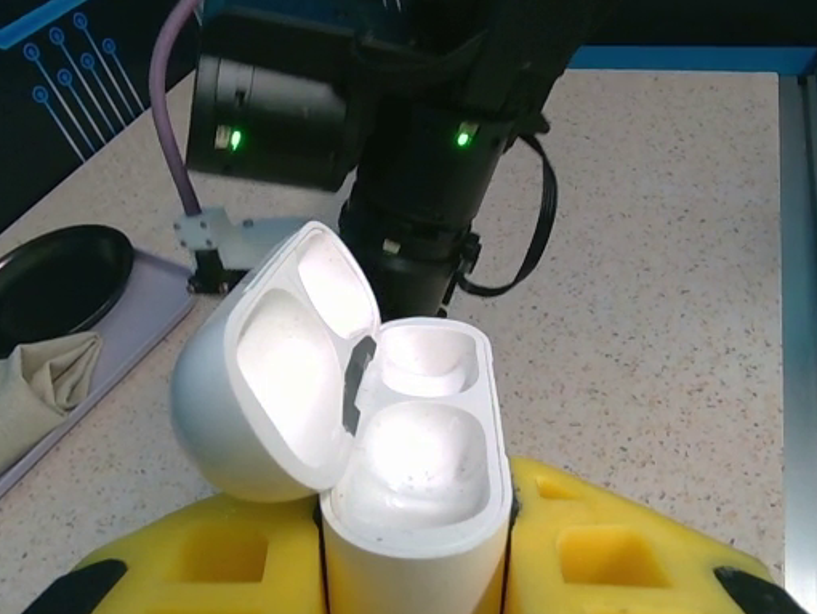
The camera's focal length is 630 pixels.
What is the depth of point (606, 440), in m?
0.352
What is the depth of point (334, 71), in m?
0.216
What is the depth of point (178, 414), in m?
0.061
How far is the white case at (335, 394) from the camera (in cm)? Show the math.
Real size ~ 4.5 cm
Edge pixels: (245, 278), (498, 603)
Size in the image = sqrt((498 - 245)**2 + (603 - 278)**2) = 412 px
Distance from the camera = focal length * real size / size in the image = 630 * 4.5 / 412 = 6.9 cm
